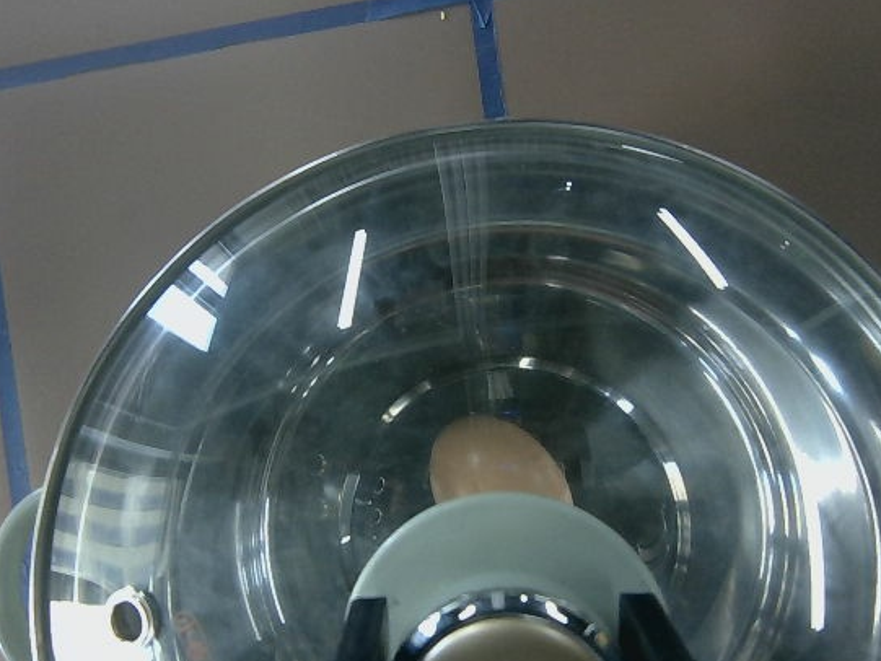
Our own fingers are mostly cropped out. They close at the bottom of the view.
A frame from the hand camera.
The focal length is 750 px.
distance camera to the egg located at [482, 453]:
259 mm
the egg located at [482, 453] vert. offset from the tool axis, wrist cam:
17 mm up
